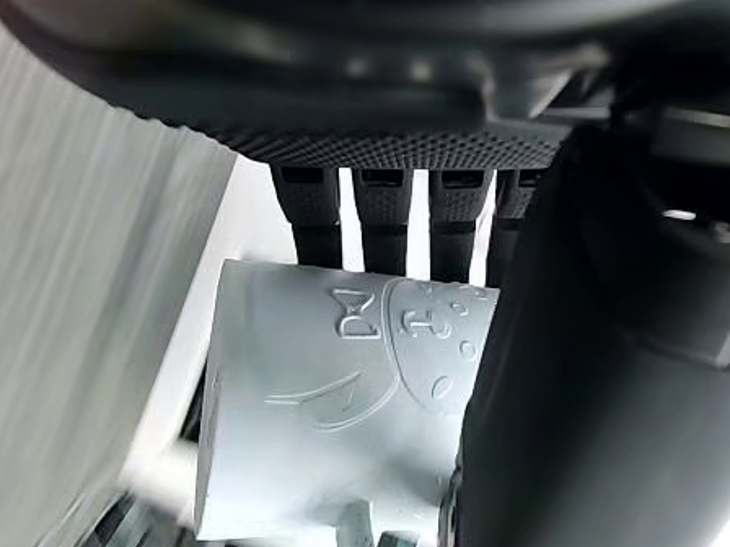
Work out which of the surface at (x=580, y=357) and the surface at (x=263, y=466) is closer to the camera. surface at (x=580, y=357)
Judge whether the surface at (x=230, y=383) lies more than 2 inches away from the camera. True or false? True.
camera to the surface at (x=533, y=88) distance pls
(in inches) 2.0
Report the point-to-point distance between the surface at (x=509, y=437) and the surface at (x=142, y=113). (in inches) 2.4
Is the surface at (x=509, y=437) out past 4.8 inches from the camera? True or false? False.
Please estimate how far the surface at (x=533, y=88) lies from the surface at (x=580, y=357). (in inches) 1.1
